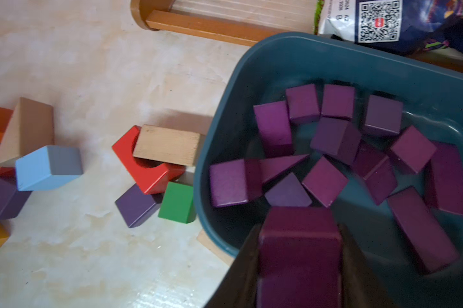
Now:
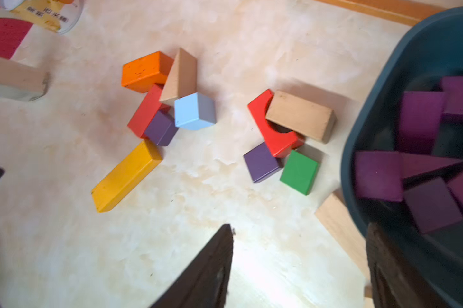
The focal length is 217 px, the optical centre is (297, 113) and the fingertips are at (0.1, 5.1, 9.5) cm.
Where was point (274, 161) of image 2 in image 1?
[151, 198]
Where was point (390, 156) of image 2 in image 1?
[238, 164]
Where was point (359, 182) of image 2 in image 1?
[213, 194]
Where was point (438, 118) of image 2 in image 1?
[287, 123]
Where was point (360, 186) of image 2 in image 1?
[214, 197]
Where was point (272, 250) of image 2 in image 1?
[160, 293]
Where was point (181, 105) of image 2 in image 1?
[25, 164]
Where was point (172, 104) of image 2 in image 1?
[13, 166]
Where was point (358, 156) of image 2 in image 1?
[212, 170]
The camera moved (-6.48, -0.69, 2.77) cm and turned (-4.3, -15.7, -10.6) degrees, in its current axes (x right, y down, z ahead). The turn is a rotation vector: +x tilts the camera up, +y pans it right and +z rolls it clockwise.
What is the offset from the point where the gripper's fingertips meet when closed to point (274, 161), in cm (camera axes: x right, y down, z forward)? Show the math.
In image 1: (151, 198)
Lens distortion: small
With the camera's turn undone = (151, 198) rotated by (4.3, 15.7, 10.6) degrees = (218, 151)
Parallax in x = 218 - 274 = -56 px
Pixels from centre = 218 - 297 = -79 px
Depth = (focal length * move right - pixels from centre * move ahead) / parallax = (217 * (-6.48) - (-79) * 2.77) / (-56) = (-1406.16 - (-218.83)) / (-56) = -1187.33 / (-56) = 21.2 cm
Right of the camera ≈ -2.2 cm
Down from the camera ≈ 4.4 cm
Offset = (right, down, depth) - fingertips = (-2.2, 4.4, 21.2) - (0.1, 5.1, 9.5) = (-2.3, -0.7, 11.7) cm
Between the fingers? no
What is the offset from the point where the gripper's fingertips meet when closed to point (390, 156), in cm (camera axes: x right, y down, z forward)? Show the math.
In image 1: (238, 164)
Lens distortion: small
With the camera's turn undone = (238, 164) rotated by (4.3, 15.7, 10.6) degrees = (293, 140)
Parallax in x = 293 - 390 = -97 px
Pixels from centre = 293 - 297 = -4 px
Depth = (focal length * move right - pixels from centre * move ahead) / parallax = (217 * (-6.48) - (-4) * 2.77) / (-97) = (-1406.16 - (-11.08)) / (-97) = -1395.08 / (-97) = 14.4 cm
Right of the camera ≈ 6.2 cm
Down from the camera ≈ 2.7 cm
Offset = (right, down, depth) - fingertips = (6.2, 2.7, 14.4) - (0.1, 5.1, 9.5) = (6.1, -2.4, 4.9) cm
Between the fingers? no
